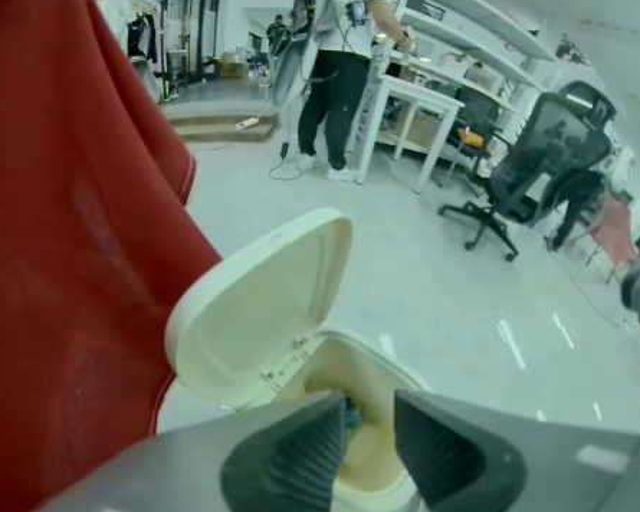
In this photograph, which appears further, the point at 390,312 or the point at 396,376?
the point at 390,312

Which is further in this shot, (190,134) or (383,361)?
(190,134)

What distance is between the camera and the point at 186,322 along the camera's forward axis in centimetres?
10.4

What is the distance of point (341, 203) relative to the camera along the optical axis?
4.575 ft

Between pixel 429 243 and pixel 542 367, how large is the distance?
0.96 meters

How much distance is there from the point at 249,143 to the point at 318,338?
87.13 inches

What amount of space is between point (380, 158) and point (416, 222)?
1100 millimetres

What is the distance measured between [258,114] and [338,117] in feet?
4.33

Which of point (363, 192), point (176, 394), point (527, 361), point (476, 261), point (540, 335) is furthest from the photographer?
point (363, 192)

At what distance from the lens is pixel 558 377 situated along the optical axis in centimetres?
58.7

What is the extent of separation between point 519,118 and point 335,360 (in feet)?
12.24

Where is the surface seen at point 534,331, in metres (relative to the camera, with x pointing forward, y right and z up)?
(0.789, 1.174, -0.394)

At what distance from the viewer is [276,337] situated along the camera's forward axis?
0.25 meters

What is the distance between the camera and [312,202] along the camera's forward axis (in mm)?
1366

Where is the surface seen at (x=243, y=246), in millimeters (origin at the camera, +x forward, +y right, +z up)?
(1045, -364, 48)

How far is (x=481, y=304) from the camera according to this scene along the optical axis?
0.90 metres

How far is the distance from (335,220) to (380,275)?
2.847 feet

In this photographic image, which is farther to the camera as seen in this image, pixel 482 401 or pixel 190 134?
pixel 190 134

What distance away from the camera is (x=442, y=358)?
0.69 metres

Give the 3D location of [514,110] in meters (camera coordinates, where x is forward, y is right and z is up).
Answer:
(1.698, 2.134, 1.847)

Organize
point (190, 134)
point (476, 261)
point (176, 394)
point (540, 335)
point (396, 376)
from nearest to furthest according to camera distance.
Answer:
point (396, 376) → point (176, 394) → point (540, 335) → point (476, 261) → point (190, 134)

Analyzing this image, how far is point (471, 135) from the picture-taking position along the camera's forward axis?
1.62 m

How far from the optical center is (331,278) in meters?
0.24
